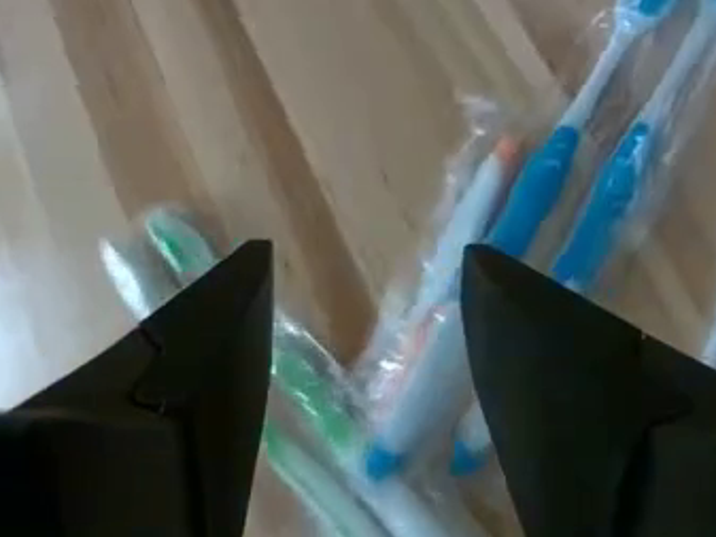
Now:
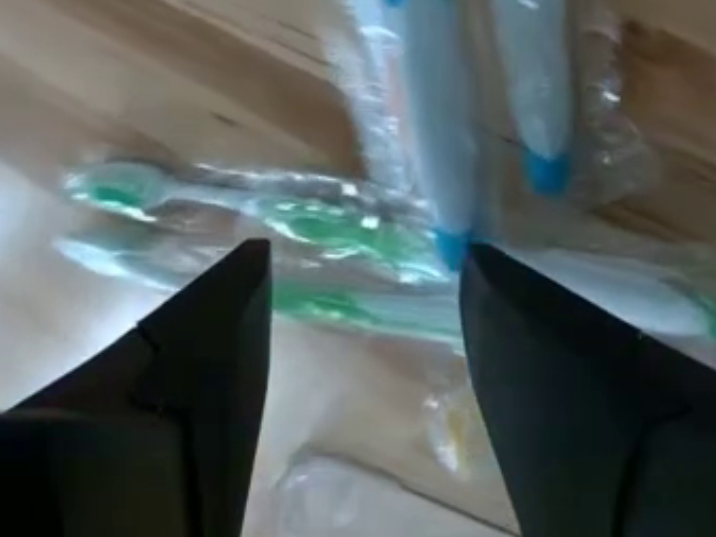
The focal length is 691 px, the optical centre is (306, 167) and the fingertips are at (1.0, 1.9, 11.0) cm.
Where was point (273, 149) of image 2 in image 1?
[302, 305]
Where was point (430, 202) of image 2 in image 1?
[385, 424]
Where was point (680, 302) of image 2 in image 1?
out of view
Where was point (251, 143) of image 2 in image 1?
[292, 290]
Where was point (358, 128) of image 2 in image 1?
[370, 337]
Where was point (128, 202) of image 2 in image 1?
[175, 254]
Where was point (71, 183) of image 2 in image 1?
[145, 215]
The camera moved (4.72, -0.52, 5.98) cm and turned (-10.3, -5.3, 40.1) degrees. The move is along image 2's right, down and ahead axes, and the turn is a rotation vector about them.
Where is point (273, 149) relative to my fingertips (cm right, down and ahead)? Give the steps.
In image 1: (302, 305)
Lens distortion: small
Without the rotation = (302, 305) rotated by (10.3, 5.3, -40.1) degrees = (408, 138)
Shift in x = 408 - 273 = 135 px
Pixels from centre = 408 - 306 = 102 px
Depth = (focal length · move right - pixels from centre · move ahead) / shift = (691 · 4.72 - 102 · 5.98) / 135 = (3261.52 - 609.96) / 135 = 2651.56 / 135 = 19.6 cm
Right of the camera = (x - centre x) · depth / focal length = (273 - 306) · 19.6 / 691 = -0.9 cm
Down from the camera = (y - centre y) · depth / focal length = (149 - 167) · 19.6 / 691 = -0.5 cm
From the fingertips = (right, down, depth) - fingertips = (-0.9, -0.5, 19.6) - (1.0, 1.9, 11.0) = (-1.9, -2.4, 8.6) cm
Between the fingers? no
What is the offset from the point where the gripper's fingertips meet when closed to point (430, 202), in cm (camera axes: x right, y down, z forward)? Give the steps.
In image 1: (385, 424)
Lens distortion: small
Without the rotation = (385, 424) rotated by (10.3, 5.3, -40.1) degrees = (546, 175)
Shift in x = 546 - 430 = 116 px
Pixels from centre = 546 - 306 = 240 px
Depth = (focal length · move right - pixels from centre · move ahead) / shift = (691 · 4.72 - 240 · 5.98) / 116 = (3261.52 - 1435.2) / 116 = 1826.32 / 116 = 15.7 cm
Right of the camera = (x - centre x) · depth / focal length = (430 - 306) · 15.7 / 691 = 2.8 cm
Down from the camera = (y - centre y) · depth / focal length = (202 - 167) · 15.7 / 691 = 0.8 cm
From the fingertips = (right, down, depth) - fingertips = (2.8, 0.8, 15.7) - (1.0, 1.9, 11.0) = (1.8, -1.1, 4.7) cm
Between the fingers? no
